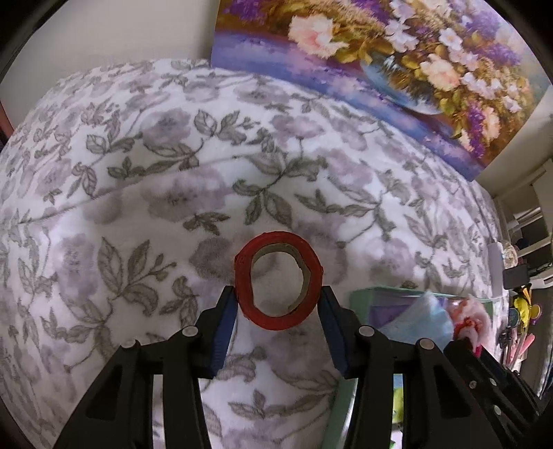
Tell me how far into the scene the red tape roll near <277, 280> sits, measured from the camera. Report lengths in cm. 17.2 centimetres.
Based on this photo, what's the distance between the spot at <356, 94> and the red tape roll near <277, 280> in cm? 31.3 centimetres.
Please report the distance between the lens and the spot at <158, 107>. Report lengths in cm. 20.8 centimetres.
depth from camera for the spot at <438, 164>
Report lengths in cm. 30.3 centimetres.
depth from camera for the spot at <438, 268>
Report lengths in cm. 22.0 centimetres.
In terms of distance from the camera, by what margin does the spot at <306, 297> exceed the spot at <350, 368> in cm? 5.2 centimetres.
